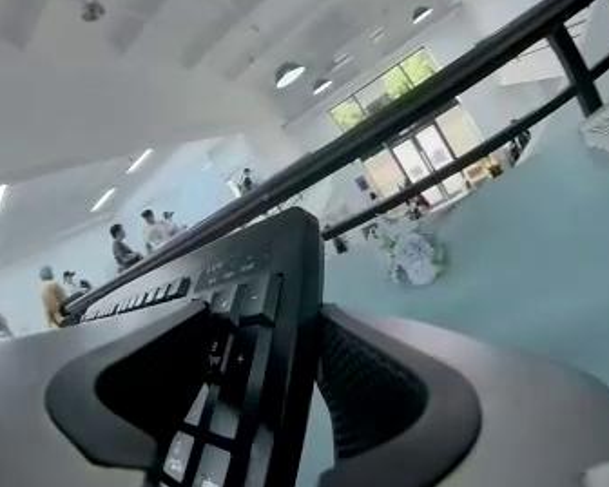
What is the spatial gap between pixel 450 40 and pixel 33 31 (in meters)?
7.71

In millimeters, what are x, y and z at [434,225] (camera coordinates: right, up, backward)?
(272, 29, -567)

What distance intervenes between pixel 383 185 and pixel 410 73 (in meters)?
2.97

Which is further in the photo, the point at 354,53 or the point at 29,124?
the point at 354,53

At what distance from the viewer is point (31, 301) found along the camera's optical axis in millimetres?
4128

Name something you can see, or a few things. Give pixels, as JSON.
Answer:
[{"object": "keys", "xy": [209, 482]}]

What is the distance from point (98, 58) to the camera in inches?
92.11

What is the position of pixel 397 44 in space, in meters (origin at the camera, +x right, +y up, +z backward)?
(2.476, 4.660, -5.455)

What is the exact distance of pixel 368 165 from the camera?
733.3cm

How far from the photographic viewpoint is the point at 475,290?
14.37 inches

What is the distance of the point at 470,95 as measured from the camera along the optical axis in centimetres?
554.1

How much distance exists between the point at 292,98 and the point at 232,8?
3.19 metres

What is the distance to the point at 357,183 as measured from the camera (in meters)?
7.43

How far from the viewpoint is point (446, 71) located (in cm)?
57.0

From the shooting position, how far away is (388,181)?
720.2cm

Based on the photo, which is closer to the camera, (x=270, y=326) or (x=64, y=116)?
(x=270, y=326)

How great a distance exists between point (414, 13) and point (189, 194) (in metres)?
6.53
